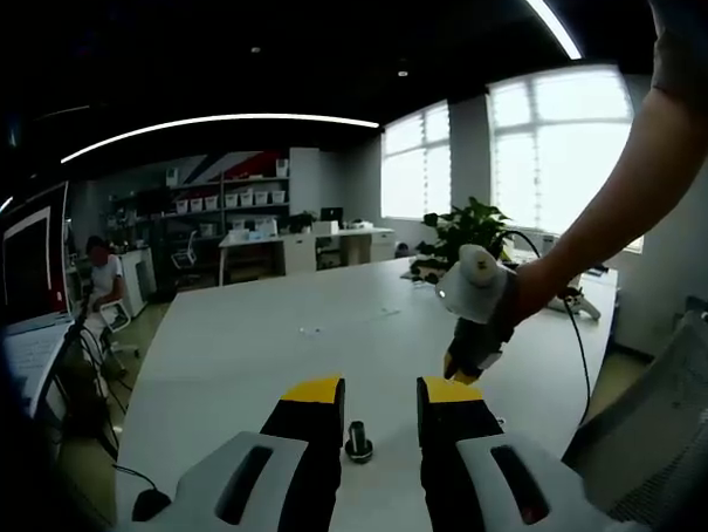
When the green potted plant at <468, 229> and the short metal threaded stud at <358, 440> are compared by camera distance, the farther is the green potted plant.
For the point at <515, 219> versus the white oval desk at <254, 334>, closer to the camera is the white oval desk at <254, 334>.
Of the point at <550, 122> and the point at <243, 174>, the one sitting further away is the point at <243, 174>.
